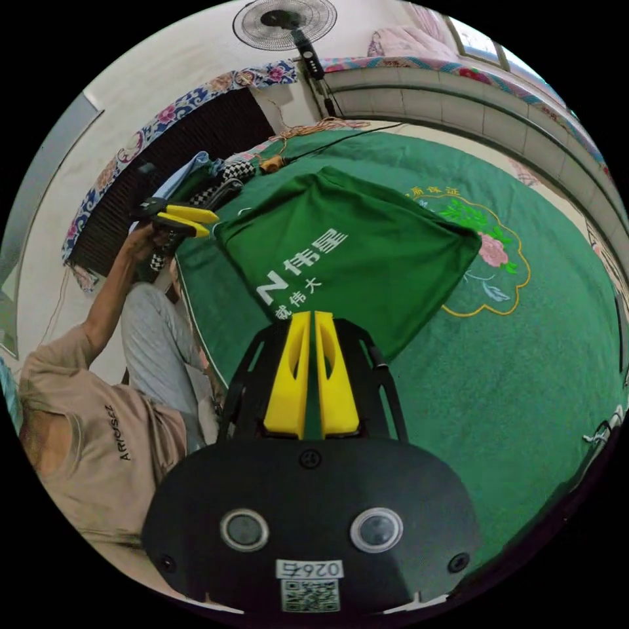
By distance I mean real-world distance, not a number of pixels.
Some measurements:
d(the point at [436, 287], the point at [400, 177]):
33.1 centimetres
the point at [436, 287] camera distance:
23.8 centimetres
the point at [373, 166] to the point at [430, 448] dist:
63.6 centimetres
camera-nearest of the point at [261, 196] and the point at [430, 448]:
the point at [430, 448]
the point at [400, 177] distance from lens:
35.3 centimetres
